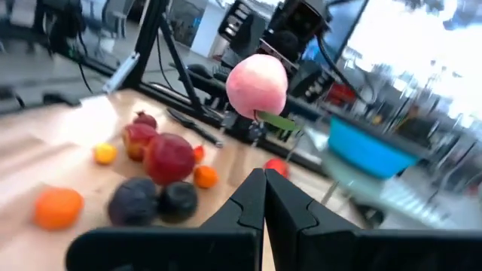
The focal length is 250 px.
Would a left-to-right scan of this photo reach the green leaf before the red speckled fruit at pixel x=169, y=161?
No.

Counting pixel rows from the top of the image, which of the red speckled fruit at pixel x=169, y=161 or the green leaf has the lower row index?
The green leaf.

Assuming the lens faces south, is the red speckled fruit at pixel x=169, y=161 east or west of the green leaf?
East.

If the black ball fruit at pixel x=132, y=203 were nudged away from the picture's centre line, which way would it travel, right or left?
Left.

